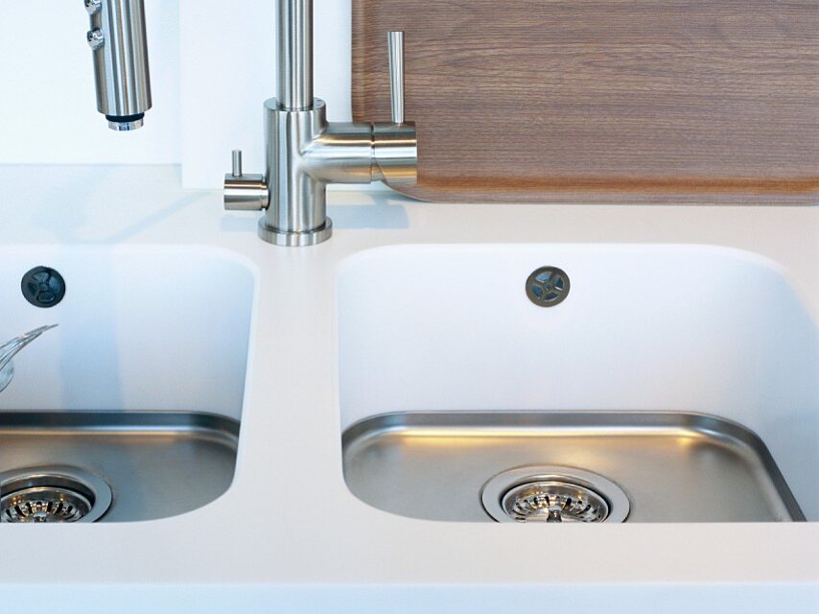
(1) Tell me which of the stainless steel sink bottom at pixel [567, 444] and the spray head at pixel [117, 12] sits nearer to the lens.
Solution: Going with the spray head.
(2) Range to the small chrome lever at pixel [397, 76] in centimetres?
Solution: 147 cm.
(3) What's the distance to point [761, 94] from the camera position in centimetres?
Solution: Roughly 158 cm.
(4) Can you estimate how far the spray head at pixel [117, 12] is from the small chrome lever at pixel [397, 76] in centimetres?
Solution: 23 cm or so.
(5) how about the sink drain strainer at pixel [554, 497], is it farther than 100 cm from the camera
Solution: Yes.
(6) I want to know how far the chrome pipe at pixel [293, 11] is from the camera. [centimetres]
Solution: Looks like 146 cm.
